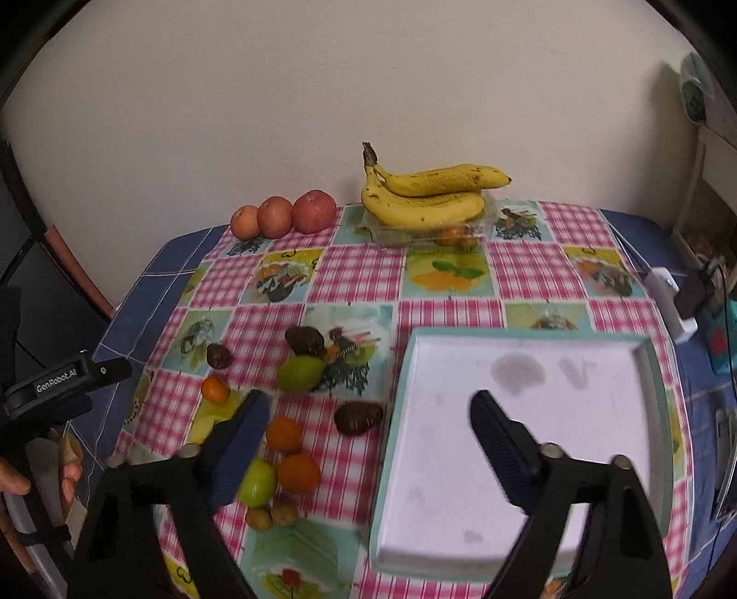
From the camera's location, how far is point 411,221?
343mm

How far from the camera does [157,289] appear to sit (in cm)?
51.1

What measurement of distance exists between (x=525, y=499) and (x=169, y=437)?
395 millimetres

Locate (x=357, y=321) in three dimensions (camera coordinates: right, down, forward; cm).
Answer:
(-1.2, 0.6, 33.6)

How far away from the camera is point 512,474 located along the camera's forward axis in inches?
2.75

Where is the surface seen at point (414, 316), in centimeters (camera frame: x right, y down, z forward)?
(5.4, 0.0, 32.1)

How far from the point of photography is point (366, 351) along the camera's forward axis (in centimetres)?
31.2

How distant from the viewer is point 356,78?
1.095 ft

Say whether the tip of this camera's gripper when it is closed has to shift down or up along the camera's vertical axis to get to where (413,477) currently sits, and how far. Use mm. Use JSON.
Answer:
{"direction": "down", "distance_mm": 104}

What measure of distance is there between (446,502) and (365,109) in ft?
1.754

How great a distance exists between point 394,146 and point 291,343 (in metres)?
0.364

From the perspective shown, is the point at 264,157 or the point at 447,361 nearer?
the point at 447,361

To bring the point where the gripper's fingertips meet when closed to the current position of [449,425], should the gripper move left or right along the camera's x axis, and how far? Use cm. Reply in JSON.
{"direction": "right", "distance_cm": 7.4}

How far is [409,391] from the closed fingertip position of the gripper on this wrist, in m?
0.148

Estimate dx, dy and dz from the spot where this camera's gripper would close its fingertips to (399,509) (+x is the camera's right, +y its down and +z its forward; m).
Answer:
(0.026, 0.129, 0.072)

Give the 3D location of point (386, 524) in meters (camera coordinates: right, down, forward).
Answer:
(0.016, 0.176, 0.193)

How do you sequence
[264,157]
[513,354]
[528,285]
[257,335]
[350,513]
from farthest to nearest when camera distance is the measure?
1. [264,157]
2. [257,335]
3. [528,285]
4. [513,354]
5. [350,513]

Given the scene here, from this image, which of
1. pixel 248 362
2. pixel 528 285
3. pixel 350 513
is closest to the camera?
pixel 350 513

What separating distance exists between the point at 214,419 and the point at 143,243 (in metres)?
0.765

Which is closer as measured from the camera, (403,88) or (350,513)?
(350,513)

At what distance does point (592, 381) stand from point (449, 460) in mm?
174

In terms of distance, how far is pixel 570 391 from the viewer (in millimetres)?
224

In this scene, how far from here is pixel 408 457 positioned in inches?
9.01

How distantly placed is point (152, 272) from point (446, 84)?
762mm

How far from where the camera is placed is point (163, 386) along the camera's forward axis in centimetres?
33.7

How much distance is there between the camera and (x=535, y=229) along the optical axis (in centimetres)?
37.9
